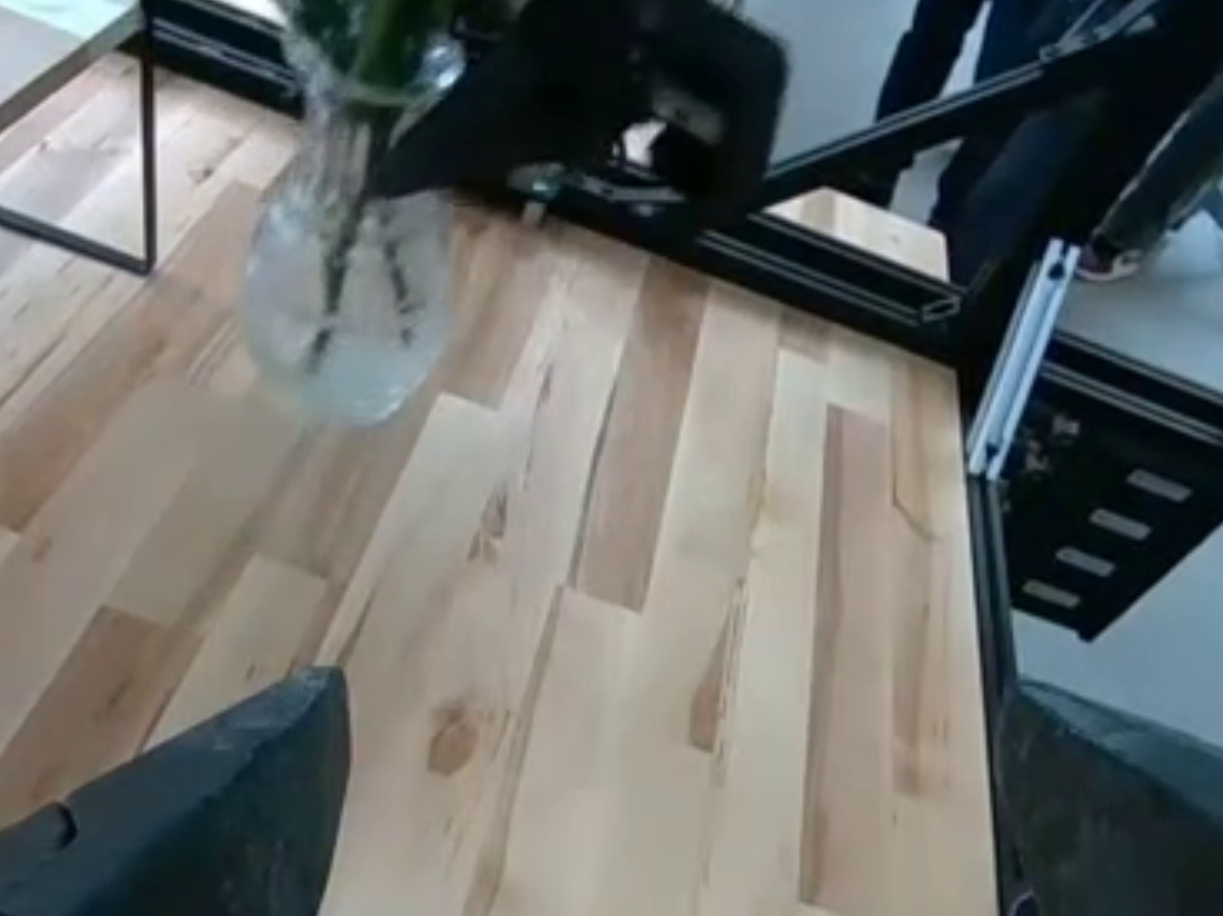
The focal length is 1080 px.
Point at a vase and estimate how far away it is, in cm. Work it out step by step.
Pixel: (344, 314)
Edges: (258, 218), (449, 253)
Apparent size = sqrt((449 - 258)^2 + (253 - 218)^2) = 194 px
True size: about 6.3 cm
Distance from the camera = focal length * true size / apparent size = 1080 * 6.3 / 194 = 35.1 cm
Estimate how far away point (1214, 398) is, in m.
0.792
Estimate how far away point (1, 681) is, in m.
0.405
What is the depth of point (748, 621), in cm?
53.8
